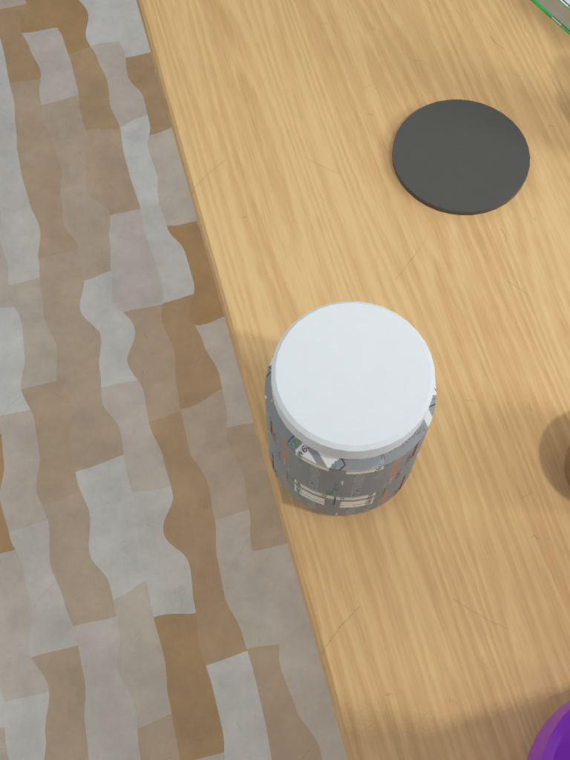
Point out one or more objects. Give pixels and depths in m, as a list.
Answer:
- jar (348,406): 0.401 m

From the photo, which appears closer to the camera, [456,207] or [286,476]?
[286,476]

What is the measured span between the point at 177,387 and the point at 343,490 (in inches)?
32.33

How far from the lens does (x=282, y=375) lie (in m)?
0.407

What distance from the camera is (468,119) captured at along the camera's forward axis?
58.6cm

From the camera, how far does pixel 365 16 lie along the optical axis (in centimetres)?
62.6

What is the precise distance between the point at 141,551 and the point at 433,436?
723mm

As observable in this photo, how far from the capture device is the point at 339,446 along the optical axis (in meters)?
0.394

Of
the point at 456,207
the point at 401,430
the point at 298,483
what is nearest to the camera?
the point at 401,430

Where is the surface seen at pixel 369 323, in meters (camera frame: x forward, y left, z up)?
(0.417, -0.039, 0.026)

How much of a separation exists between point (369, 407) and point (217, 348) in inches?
34.44

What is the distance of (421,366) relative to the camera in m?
0.408

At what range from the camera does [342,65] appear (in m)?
0.609

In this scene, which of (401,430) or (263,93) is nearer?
(401,430)

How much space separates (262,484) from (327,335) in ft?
2.584

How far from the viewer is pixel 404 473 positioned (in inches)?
17.95

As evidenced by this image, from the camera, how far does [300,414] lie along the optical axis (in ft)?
1.310

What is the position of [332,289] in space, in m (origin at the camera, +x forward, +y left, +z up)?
(0.541, -0.028, 0.054)
